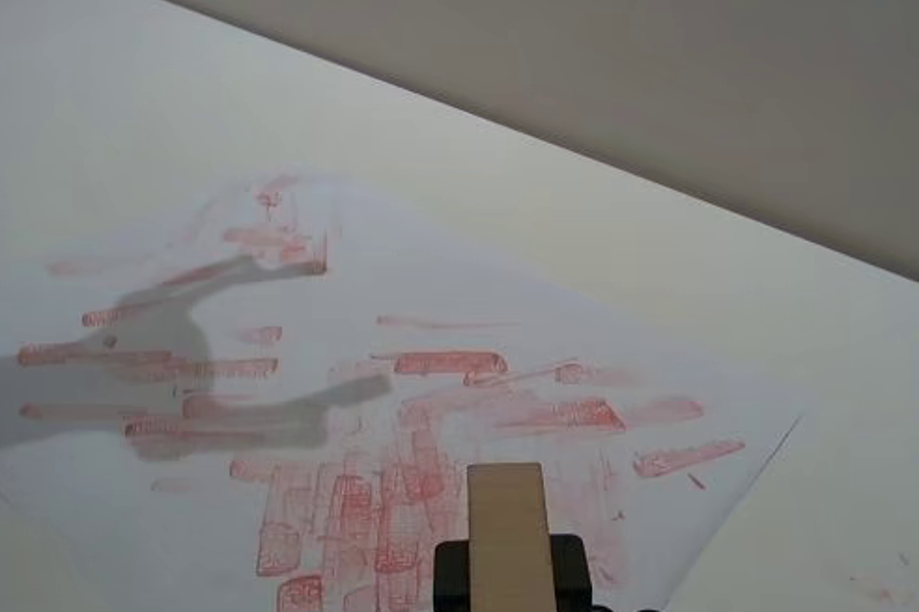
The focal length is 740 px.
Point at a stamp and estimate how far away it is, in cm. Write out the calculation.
Position in the image: (507, 556)
Endpoints: (470, 585), (555, 582)
Size in pixels = √((555 - 470)² + (585 - 582)²) = 85 px
Real size ≈ 1.7 cm
Depth = focal length · real size / size in pixels = 740 · 1.7 / 85 = 14.8 cm
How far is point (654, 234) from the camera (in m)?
0.365
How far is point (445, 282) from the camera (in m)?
0.324
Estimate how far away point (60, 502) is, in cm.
22.3
